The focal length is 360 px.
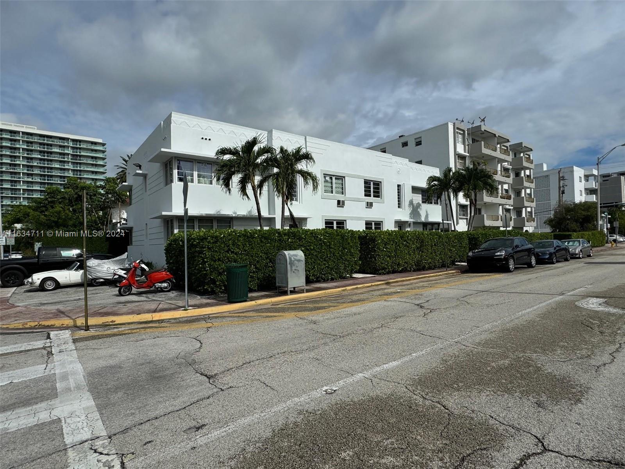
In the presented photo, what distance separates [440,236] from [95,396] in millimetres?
19606

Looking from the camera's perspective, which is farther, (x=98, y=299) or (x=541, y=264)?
(x=541, y=264)

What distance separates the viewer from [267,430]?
3348 millimetres

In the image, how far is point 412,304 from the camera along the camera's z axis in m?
9.66

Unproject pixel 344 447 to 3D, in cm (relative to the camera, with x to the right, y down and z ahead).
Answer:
(27, 178, 304)

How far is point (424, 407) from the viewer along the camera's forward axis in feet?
12.2

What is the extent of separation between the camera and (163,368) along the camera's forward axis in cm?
517

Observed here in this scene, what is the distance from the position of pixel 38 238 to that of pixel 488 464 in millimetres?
48566

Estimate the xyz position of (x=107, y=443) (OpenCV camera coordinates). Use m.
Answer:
(-1.82, 1.85, 3.23)

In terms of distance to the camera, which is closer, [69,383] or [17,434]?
[17,434]

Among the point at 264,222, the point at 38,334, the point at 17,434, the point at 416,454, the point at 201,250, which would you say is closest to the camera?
the point at 416,454

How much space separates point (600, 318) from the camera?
24.6ft

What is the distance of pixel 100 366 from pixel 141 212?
19386 mm

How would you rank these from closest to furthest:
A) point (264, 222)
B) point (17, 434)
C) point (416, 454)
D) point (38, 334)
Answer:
point (416, 454), point (17, 434), point (38, 334), point (264, 222)

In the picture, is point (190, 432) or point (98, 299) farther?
point (98, 299)

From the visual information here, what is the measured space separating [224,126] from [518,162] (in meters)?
49.5

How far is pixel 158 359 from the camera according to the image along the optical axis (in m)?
5.60

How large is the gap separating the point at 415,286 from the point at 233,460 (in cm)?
1188

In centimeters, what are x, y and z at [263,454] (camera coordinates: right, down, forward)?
(-40, 179, 297)

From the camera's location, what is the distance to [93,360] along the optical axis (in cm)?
573

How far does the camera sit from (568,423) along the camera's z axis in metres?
3.36

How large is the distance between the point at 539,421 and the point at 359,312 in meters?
5.51

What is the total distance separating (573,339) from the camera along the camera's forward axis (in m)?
6.05
